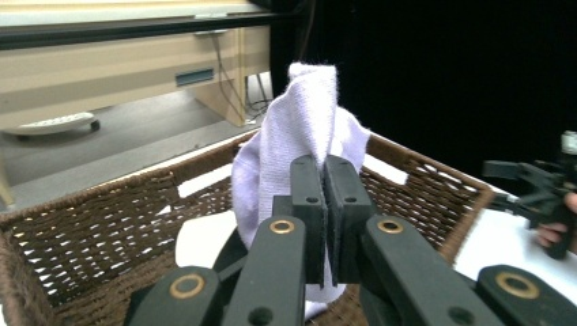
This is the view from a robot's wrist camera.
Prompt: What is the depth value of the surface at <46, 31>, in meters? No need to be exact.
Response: roughly 0.86 meters

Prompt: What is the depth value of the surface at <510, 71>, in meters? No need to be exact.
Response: roughly 0.93 meters

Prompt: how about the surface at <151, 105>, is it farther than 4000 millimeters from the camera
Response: no

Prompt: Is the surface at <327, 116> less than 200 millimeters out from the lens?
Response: yes

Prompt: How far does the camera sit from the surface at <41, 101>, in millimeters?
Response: roughly 1146 millimeters

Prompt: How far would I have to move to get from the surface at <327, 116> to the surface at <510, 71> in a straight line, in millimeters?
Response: roughly 1109 millimeters

